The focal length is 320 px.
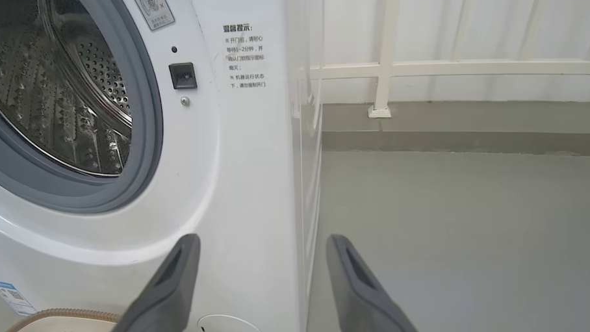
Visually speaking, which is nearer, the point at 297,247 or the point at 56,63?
the point at 297,247

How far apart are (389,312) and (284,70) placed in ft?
0.653

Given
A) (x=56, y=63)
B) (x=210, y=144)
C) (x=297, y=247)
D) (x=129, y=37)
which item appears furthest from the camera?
(x=56, y=63)

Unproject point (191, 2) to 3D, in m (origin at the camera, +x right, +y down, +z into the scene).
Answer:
(-0.075, -0.119, 0.233)

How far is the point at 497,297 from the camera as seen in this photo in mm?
587

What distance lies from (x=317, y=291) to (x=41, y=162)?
502 mm

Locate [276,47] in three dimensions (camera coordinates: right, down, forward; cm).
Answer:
(-1.4, -8.2, 23.2)

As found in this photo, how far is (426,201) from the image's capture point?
82.8 centimetres

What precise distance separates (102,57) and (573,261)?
0.979 metres

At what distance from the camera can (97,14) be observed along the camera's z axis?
24.2 cm

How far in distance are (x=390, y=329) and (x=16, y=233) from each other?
1.743ft

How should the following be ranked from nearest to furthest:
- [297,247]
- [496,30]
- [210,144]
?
[210,144] < [297,247] < [496,30]

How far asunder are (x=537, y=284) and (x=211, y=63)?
680mm

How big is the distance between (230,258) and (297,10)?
0.256 metres

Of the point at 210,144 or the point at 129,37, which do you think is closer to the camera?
the point at 129,37

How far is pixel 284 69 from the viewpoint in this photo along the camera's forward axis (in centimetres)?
24.1

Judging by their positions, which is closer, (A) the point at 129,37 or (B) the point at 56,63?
(A) the point at 129,37

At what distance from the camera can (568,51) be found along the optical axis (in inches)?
38.91

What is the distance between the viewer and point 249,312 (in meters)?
0.405

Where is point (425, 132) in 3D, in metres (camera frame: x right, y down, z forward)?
(0.378, -0.094, 1.008)

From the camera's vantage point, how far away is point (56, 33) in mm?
572

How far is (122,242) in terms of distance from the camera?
1.286 feet

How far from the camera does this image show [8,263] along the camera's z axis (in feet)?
1.431
